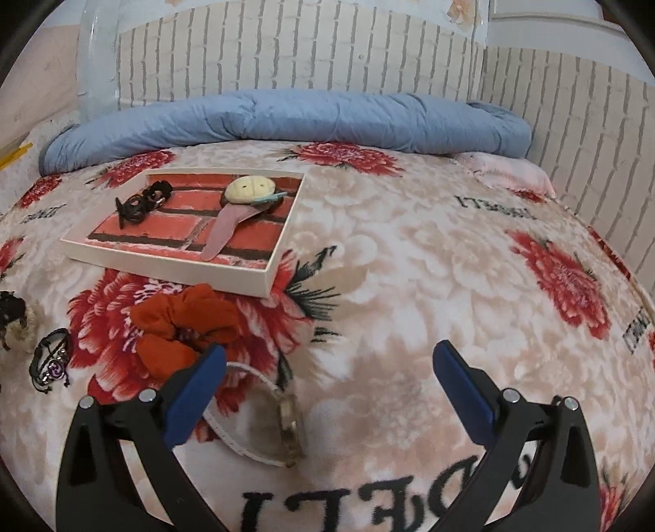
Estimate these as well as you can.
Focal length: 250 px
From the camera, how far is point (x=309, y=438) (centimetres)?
13.7 centimetres.

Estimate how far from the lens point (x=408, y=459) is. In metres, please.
Roughly 0.124 metres from the viewpoint.

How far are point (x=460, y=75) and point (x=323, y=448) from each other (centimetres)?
Roughly 146.2 centimetres in a straight line.

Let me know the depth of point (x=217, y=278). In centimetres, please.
Close to 20.9 centimetres.

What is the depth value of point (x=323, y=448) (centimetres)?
13.2 centimetres from the camera.

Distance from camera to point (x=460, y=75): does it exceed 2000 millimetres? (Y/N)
N

